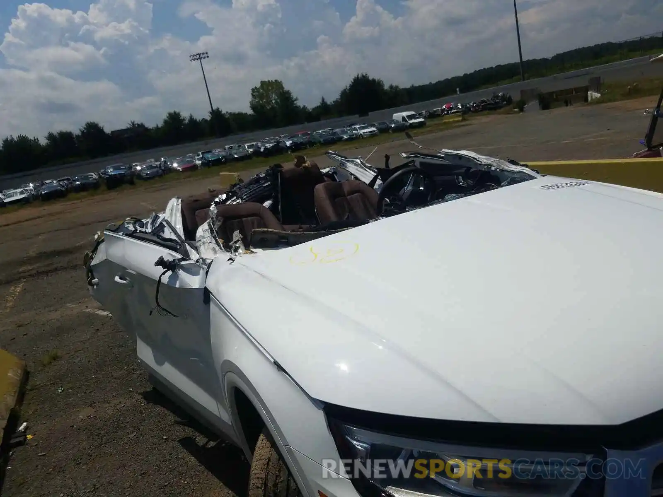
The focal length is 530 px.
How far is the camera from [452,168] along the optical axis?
4.18 metres

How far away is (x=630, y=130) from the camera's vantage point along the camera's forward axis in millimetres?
17641

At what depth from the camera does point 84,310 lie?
7141mm

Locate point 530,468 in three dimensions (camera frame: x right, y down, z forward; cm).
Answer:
(52, 57, 138)

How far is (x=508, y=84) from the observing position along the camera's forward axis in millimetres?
61875

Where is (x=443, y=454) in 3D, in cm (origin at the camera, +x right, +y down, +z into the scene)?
(30, 56, 144)

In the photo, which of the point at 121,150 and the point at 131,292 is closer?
the point at 131,292

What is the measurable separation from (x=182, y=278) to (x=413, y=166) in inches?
92.0

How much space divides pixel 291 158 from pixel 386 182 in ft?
100

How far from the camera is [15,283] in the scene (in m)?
10.1

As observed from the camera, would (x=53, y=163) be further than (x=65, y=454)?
Yes

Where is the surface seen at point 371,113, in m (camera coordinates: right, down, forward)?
(5.31, -17.78, 69.81)

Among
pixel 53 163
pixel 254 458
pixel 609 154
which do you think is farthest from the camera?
pixel 53 163

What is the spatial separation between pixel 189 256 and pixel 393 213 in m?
1.22

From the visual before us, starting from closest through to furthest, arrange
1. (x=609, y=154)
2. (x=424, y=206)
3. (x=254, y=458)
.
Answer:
(x=254, y=458), (x=424, y=206), (x=609, y=154)

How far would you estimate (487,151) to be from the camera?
1938 cm

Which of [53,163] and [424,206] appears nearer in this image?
[424,206]

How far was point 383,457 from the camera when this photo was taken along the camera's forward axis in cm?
149

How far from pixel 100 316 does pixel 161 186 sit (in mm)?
28044

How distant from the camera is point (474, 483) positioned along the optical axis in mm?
1400

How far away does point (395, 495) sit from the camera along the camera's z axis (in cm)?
146

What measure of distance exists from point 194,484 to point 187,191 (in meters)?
23.4

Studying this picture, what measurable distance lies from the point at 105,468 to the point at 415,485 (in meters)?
2.69
